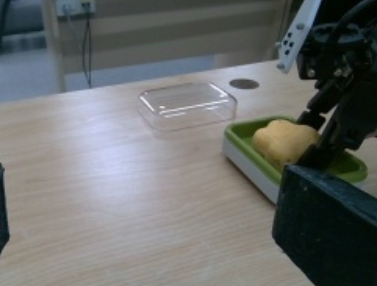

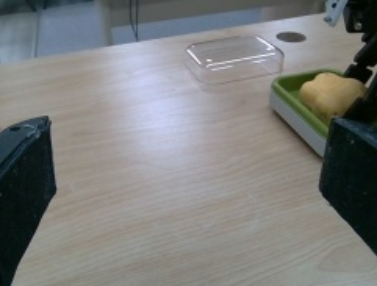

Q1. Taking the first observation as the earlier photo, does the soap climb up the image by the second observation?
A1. yes

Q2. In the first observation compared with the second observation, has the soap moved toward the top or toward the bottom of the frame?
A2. toward the bottom

